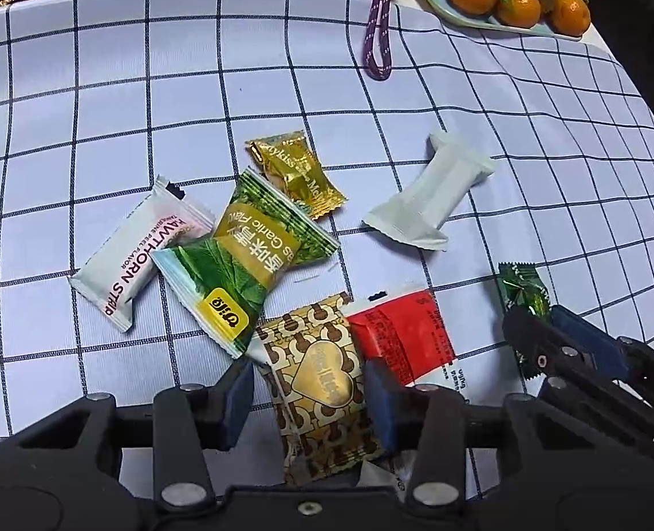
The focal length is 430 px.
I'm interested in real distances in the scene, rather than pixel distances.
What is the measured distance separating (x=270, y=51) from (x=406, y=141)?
0.317 feet

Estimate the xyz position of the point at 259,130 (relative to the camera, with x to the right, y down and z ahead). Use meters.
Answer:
(-0.035, -0.070, 0.212)

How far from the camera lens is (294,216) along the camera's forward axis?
17.8 centimetres

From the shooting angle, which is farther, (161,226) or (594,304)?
(594,304)

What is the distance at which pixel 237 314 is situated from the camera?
16.4 cm

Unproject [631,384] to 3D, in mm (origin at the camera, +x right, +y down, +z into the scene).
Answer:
(138, 53, 152)

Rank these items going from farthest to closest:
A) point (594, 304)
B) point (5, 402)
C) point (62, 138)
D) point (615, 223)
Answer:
point (615, 223)
point (594, 304)
point (62, 138)
point (5, 402)

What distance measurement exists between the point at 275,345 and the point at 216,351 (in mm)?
29

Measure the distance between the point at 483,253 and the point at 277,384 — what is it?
0.432 feet

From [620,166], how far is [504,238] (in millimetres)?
168

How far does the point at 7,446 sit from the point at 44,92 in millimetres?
206

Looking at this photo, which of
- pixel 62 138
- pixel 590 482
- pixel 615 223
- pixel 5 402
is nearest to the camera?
pixel 590 482

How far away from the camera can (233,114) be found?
212 millimetres

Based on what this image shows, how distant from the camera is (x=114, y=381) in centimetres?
15.9

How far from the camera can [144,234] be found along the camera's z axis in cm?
16.7

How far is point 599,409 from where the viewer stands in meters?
0.114

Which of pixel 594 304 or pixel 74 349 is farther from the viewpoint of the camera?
pixel 594 304

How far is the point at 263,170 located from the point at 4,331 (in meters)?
0.148

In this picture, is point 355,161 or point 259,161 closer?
point 259,161

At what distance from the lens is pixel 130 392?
159 millimetres

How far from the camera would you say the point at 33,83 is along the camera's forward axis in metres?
0.181

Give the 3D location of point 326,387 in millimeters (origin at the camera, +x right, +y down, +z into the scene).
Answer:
(0, 47, 161)

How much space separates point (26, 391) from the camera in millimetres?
146
